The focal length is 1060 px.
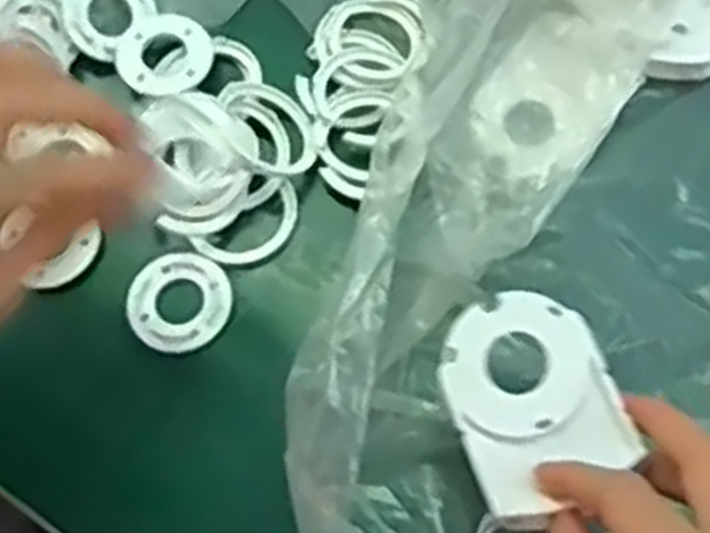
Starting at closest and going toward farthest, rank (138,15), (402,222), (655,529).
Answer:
1. (655,529)
2. (402,222)
3. (138,15)

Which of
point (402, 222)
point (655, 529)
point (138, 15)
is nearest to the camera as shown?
point (655, 529)

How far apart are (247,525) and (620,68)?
0.834 feet

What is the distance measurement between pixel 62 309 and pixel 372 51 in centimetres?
18.4

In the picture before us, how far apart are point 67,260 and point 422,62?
180mm

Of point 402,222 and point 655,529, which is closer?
point 655,529

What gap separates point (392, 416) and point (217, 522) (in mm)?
94

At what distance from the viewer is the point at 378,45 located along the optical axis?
1.642ft

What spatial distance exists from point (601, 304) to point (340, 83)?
158mm

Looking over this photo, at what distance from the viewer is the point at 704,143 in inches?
18.90

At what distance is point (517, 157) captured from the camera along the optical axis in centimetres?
46.7

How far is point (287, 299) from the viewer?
0.475 meters

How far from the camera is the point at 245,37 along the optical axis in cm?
51.4

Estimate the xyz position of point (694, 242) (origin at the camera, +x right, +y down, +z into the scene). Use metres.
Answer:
(0.151, -0.011, 0.462)

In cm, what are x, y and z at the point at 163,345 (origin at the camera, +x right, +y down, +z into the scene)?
(-8.1, 3.3, 45.7)

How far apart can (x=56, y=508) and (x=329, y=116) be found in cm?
20.6

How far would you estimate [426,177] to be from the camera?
0.465 metres

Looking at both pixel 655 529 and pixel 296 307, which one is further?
pixel 296 307

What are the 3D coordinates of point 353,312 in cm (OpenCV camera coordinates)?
(0.0, 1.8, 42.4)

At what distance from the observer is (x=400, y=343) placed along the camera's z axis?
1.439 ft

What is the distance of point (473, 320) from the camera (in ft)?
1.308

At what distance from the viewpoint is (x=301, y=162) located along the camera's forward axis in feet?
1.569
